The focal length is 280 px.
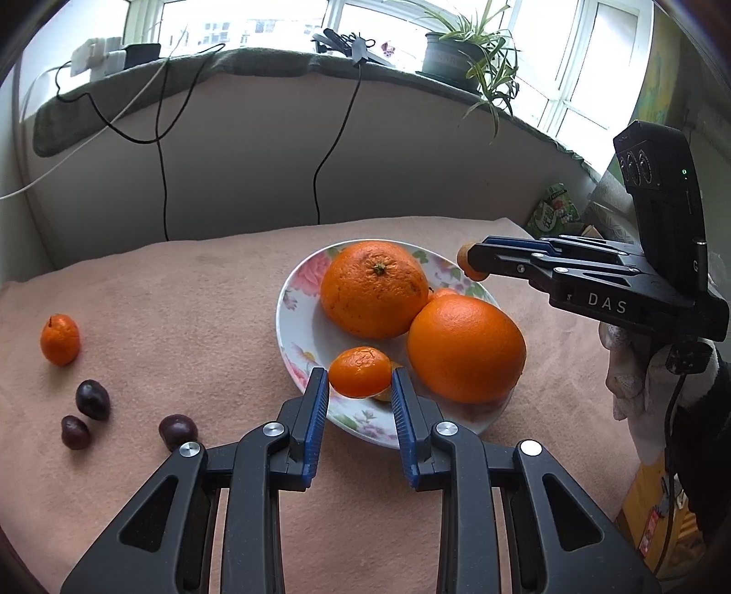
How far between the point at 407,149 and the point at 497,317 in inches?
15.07

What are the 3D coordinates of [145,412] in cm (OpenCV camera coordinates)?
(-13.8, 7.0, 13.1)

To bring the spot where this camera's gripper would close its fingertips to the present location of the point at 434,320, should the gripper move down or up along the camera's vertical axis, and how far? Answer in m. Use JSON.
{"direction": "up", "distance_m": 0.026}

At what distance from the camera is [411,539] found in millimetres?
115

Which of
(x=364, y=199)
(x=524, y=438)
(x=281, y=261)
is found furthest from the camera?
(x=364, y=199)

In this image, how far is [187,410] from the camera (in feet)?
0.469

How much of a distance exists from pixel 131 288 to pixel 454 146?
54.2cm

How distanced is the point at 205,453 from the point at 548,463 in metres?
0.097

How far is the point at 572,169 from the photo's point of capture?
24.83 inches

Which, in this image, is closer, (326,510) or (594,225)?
(326,510)

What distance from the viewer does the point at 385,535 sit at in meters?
0.116

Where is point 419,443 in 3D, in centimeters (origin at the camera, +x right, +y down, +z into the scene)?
(1.7, 4.0, 7.3)

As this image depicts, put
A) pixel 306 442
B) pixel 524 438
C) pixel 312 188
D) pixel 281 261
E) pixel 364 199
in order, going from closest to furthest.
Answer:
pixel 306 442 < pixel 524 438 < pixel 281 261 < pixel 312 188 < pixel 364 199

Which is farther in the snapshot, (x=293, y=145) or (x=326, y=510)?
(x=293, y=145)

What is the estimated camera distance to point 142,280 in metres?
0.195

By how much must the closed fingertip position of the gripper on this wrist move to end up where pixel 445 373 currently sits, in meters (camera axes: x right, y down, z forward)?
(0.047, 0.003, 0.015)

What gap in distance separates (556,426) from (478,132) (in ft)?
1.697

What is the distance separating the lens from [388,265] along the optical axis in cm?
17.6

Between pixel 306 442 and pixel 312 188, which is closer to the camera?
pixel 306 442

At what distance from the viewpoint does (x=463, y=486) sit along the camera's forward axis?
55mm

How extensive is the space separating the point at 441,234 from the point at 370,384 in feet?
0.912

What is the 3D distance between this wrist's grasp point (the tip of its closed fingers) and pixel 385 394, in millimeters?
42

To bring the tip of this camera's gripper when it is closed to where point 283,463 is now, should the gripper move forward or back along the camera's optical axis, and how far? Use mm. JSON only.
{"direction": "back", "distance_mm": 62}

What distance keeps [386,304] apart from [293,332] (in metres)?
0.059

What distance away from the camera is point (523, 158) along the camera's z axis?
0.535 meters

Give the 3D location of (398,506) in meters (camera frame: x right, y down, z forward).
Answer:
(0.022, 0.115, 0.129)

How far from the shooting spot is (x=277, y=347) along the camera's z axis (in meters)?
0.189
